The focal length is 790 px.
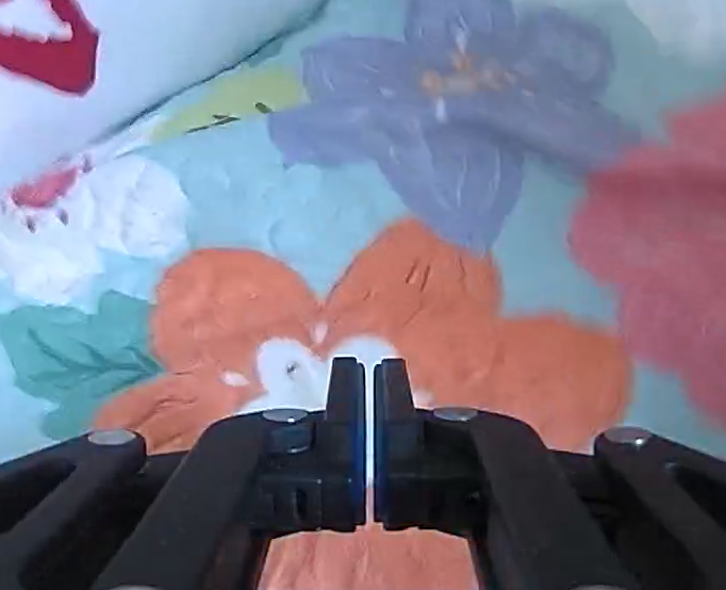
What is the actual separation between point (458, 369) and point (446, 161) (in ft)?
0.299

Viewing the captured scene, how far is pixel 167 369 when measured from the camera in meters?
0.261

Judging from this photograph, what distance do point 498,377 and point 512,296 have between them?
3.2 cm

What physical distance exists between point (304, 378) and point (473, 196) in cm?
9.2

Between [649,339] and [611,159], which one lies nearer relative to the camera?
[649,339]

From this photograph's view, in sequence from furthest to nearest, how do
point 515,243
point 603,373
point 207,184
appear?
1. point 207,184
2. point 515,243
3. point 603,373

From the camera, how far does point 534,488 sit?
0.085 metres

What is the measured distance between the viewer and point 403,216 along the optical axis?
287mm

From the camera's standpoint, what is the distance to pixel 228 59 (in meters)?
0.361

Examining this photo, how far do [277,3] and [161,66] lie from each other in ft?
0.209

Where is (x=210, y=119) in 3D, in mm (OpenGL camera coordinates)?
(-65, 73, -326)

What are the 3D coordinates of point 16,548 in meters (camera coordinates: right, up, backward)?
(-0.032, -0.025, -0.068)

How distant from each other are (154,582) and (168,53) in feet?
1.067

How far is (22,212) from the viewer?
1.038 ft

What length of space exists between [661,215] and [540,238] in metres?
0.044

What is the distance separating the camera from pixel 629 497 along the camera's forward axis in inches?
3.37

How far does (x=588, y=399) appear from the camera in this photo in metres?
0.229

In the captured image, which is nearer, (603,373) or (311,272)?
(603,373)

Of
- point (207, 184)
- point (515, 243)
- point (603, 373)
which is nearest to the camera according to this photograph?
point (603, 373)

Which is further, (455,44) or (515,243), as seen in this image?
(455,44)

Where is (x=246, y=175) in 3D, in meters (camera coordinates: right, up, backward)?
(-0.046, 0.047, -0.311)

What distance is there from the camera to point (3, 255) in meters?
0.309

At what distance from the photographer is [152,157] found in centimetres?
31.6
